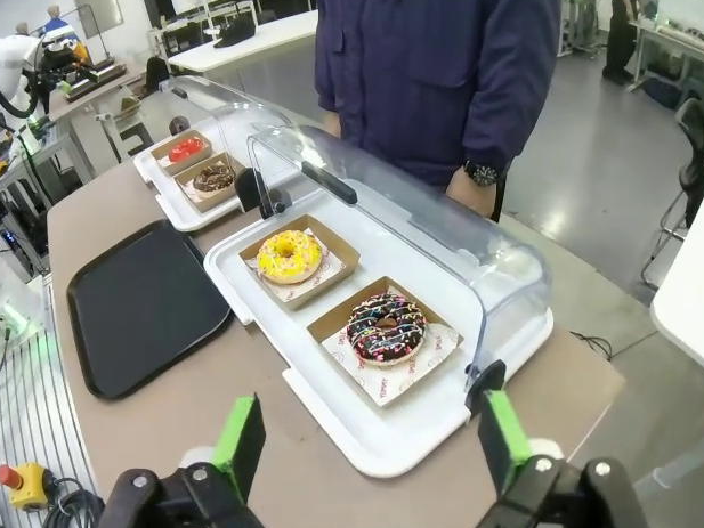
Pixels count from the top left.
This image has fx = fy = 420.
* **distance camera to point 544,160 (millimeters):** 2041
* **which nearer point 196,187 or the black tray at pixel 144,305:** black tray at pixel 144,305
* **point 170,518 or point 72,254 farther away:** point 72,254
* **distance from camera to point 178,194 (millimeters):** 790
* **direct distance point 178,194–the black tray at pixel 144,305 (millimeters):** 279
